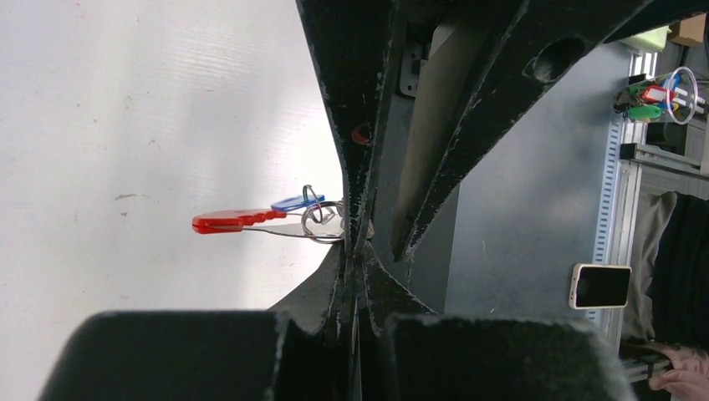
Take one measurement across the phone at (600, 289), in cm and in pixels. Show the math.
True span ~ 7.9 cm
Edges: (600, 265), (600, 307)
Span in pixels = 307 - 265 = 42 px
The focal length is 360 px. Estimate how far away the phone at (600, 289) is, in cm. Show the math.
Depth = focal length * true span / span in pixels = 360 * 7.9 / 42 = 67.7 cm
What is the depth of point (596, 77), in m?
0.62
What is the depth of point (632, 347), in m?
0.80
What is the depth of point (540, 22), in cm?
6.0
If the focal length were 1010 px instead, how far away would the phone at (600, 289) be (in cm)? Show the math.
Depth = focal length * true span / span in pixels = 1010 * 7.9 / 42 = 190.0 cm
